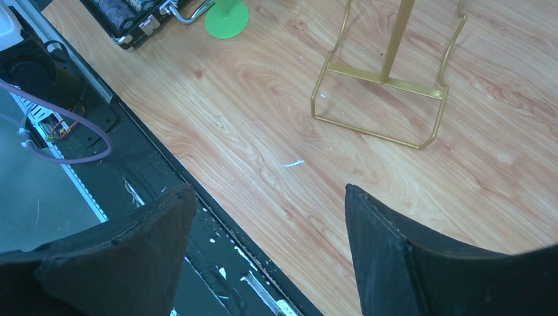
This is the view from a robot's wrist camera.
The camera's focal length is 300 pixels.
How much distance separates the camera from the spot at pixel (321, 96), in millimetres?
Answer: 424 millimetres.
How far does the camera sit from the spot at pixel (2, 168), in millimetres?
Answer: 487 millimetres.
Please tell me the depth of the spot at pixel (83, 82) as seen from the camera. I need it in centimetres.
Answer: 48.3 centimetres.
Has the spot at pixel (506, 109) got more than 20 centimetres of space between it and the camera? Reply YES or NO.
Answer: YES.
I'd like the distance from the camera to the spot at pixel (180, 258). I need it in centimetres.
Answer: 13.0 centimetres.
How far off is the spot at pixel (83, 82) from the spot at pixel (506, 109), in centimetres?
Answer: 62.4 centimetres.
